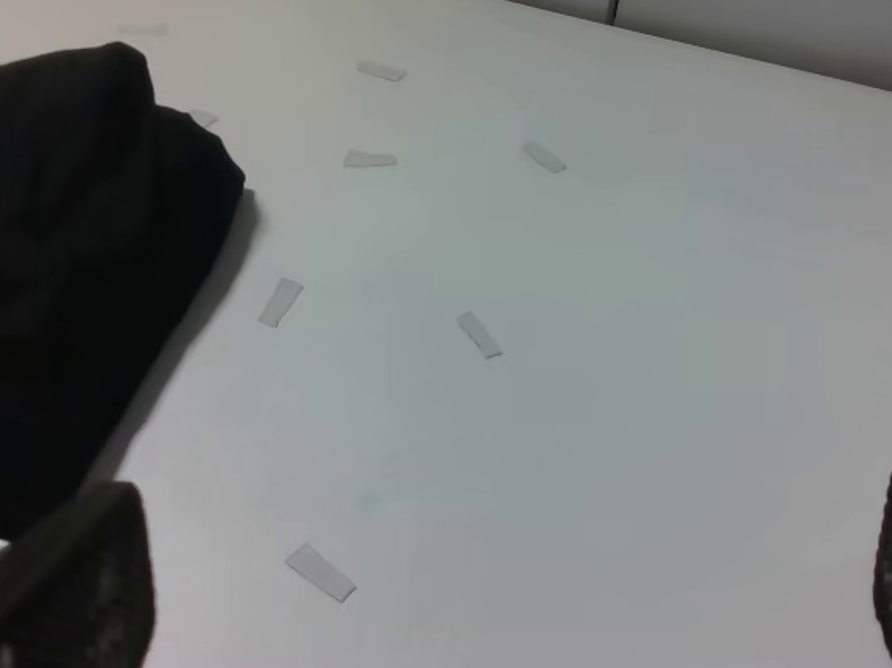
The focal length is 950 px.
With respect to the gripper, is the shirt at (89,233) located on the left or on the right?
(A) right (B) left
B
Would the hand remain short of the shirt at (89,233) following a 10cm forward move along its axis?
(A) No (B) Yes
B
